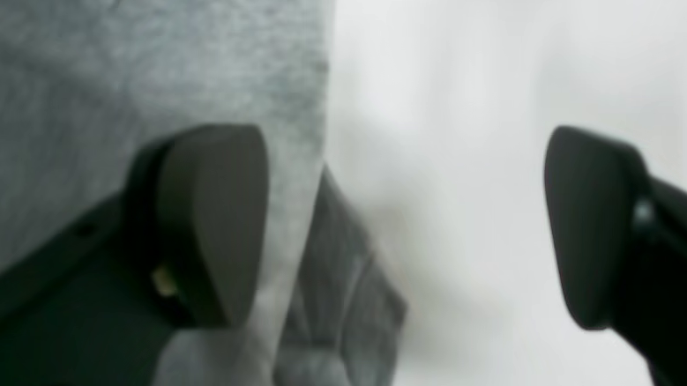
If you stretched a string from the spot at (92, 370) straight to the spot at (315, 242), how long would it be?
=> 114 mm.
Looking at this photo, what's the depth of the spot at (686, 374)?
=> 63 mm.
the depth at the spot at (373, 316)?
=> 176 mm.
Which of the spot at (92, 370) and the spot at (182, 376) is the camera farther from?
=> The spot at (182, 376).
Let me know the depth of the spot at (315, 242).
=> 182 mm.
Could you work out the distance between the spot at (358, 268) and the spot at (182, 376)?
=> 71 mm.
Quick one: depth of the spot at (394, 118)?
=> 186 mm.
